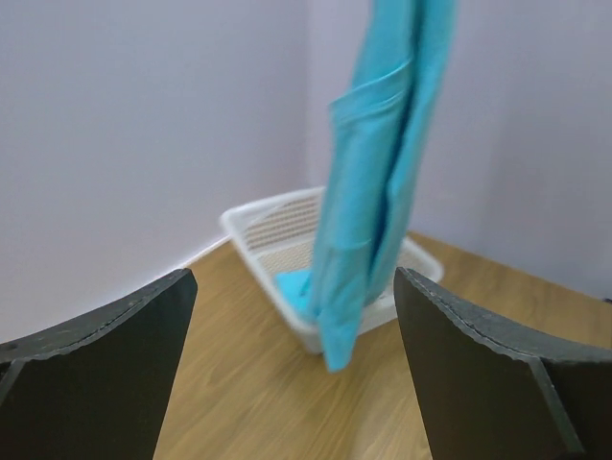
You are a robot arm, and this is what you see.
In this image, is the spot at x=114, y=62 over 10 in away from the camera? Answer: yes
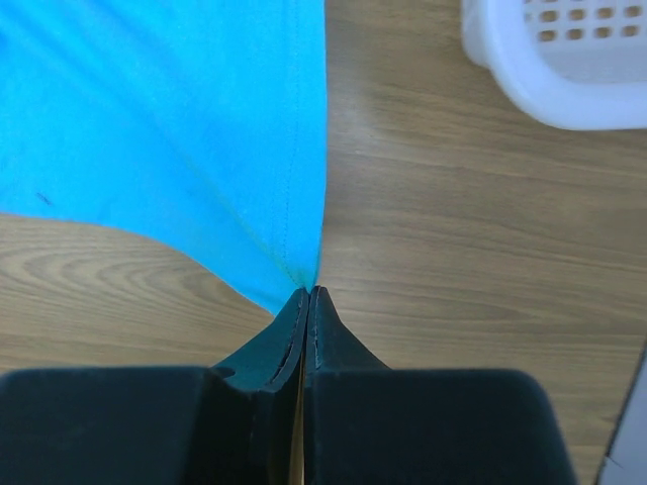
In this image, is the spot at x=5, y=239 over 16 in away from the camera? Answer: no
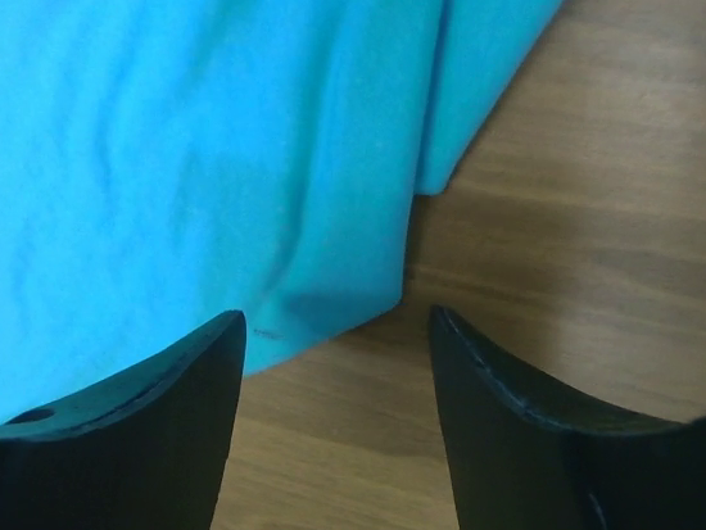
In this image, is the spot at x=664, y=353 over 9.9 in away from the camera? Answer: no
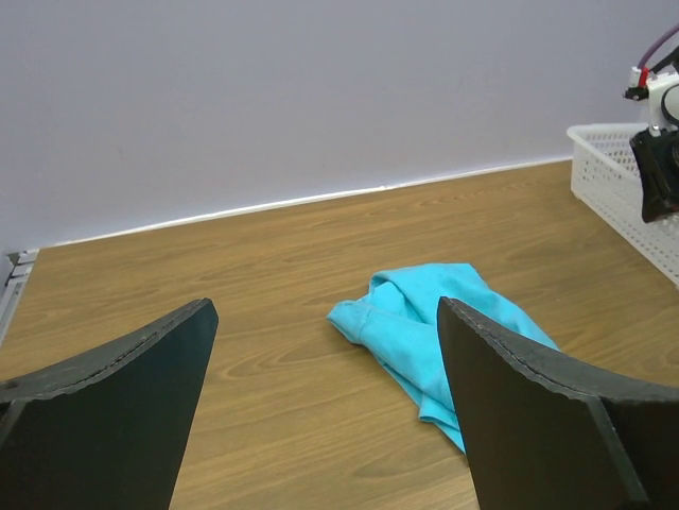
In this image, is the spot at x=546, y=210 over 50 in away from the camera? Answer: no
